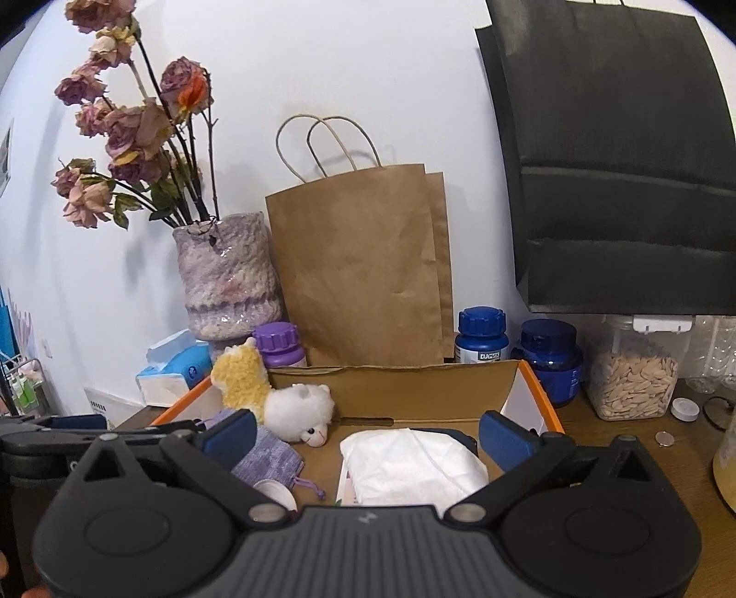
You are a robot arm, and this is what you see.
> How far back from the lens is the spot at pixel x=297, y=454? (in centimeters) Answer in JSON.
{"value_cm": 29}
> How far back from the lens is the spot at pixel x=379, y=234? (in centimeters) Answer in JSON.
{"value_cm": 33}
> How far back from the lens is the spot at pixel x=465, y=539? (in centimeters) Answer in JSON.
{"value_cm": 5}
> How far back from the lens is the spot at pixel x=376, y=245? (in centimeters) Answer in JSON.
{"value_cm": 34}
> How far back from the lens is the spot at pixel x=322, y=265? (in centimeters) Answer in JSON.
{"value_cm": 37}
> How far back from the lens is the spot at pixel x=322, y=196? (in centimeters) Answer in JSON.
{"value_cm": 35}
